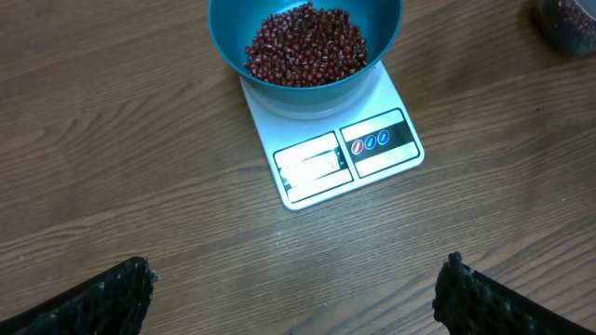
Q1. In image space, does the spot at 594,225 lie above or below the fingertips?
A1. above

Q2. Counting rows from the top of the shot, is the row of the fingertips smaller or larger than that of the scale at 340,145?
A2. larger

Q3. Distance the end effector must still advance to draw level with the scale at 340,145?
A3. around 0.216 meters

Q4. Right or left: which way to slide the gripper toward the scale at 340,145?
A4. right

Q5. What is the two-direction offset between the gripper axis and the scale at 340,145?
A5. right by 0.042 meters / down by 0.043 meters

